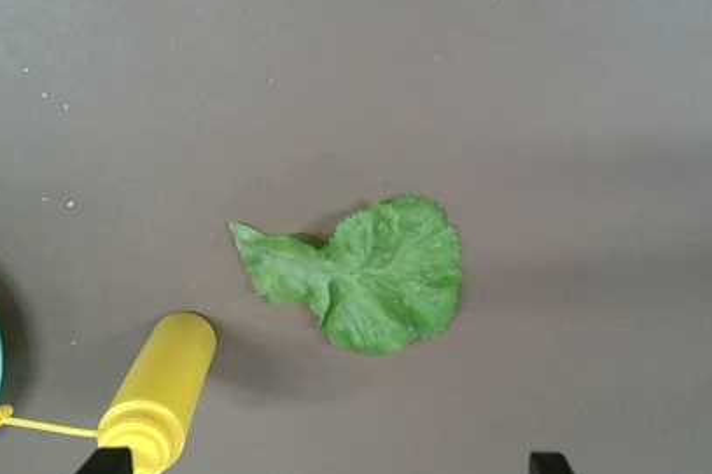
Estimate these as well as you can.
Query: To line up with the lettuce leaf, does the gripper go right or left?
Result: right
Query: Across the image, toward the yellow squeeze bottle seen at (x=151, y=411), which way does the lettuce leaf need to go? Left or right?
Result: left
Query: As seen in the frame, should the yellow squeeze bottle be carried up or down to reach the lettuce leaf?
Result: up
